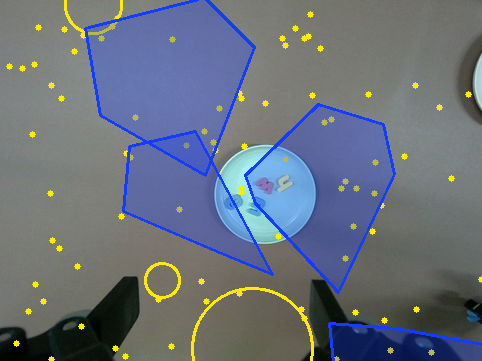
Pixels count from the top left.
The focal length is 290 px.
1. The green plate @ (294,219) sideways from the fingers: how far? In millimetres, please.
113 mm right, roughly.
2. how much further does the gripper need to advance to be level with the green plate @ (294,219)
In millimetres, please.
It's 429 mm.
